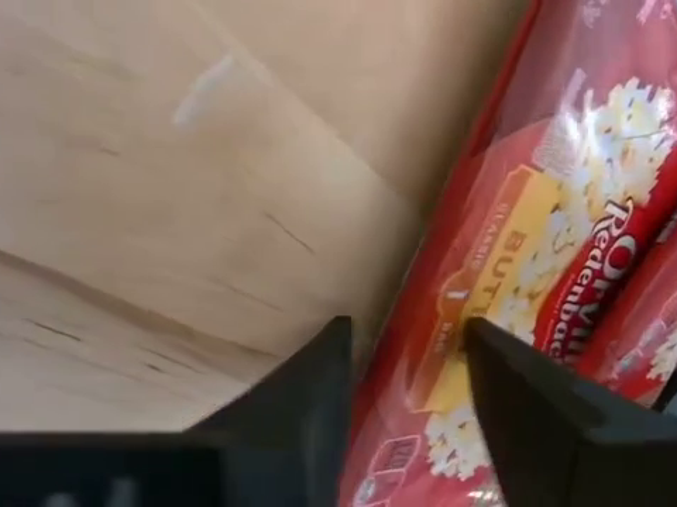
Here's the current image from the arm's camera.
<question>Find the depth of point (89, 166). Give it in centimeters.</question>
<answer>around 7.3 cm</answer>
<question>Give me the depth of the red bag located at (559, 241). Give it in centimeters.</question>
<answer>around 10.4 cm</answer>
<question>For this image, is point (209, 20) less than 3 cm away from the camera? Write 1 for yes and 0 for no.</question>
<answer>0</answer>
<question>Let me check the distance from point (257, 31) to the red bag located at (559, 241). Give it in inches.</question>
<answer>around 3.1 in</answer>
